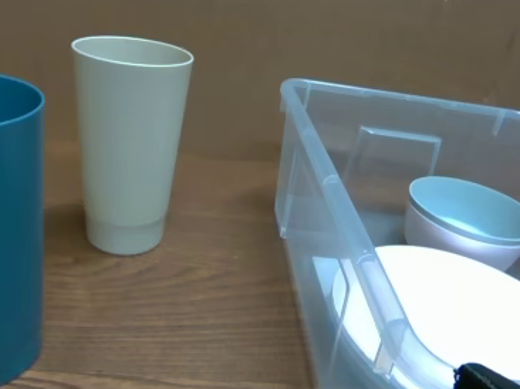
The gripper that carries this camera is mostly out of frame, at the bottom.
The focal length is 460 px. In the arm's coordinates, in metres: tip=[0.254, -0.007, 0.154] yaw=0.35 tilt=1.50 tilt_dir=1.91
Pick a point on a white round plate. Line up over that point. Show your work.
White round plate: pixel (485, 321)
Spot straight below the gripper: below the picture
Error right in the picture ≈ 0.218 m
Error up in the picture ≈ 0.198 m
Picture right, in the arm's axes = (cos(yaw), sin(yaw)) = (cos(0.35), sin(0.35)) = (0.939, 0.343)
Picture up, in the arm's axes = (-sin(yaw), cos(yaw)) = (-0.343, 0.939)
Move = error right × picture right + error up × picture up = 0.218 × (0.939, 0.343) + 0.198 × (-0.343, 0.939) = (0.137, 0.261) m
Goal = tip + move = (0.254, -0.007) + (0.137, 0.261) = (0.391, 0.254) m
Length of the move = √(0.137² + 0.261²) = 0.295 m
Lined up before the move (within 0.02 m)? 0.295 ≥ 0.02, so no
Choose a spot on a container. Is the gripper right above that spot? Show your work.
Container: pixel (371, 138)
Spot straight below the gripper: below the picture
Error right in the picture ≈ 0.163 m
Error up in the picture ≈ 0.399 m
Picture right, in the arm's axes = (cos(yaw), sin(yaw)) = (cos(0.35), sin(0.35)) = (0.939, 0.343)
Picture up, in the arm's axes = (-sin(yaw), cos(yaw)) = (-0.343, 0.939)
Move = error right × picture right + error up × picture up = 0.163 × (0.939, 0.343) + 0.399 × (-0.343, 0.939) = (0.016, 0.431) m
Goal = tip + move = (0.254, -0.007) + (0.016, 0.431) = (0.270, 0.424) m
Length of the move = √(0.016² + 0.431²) = 0.431 m
Lined up (within 0.02 m)? 0.431 ≥ 0.02, so no
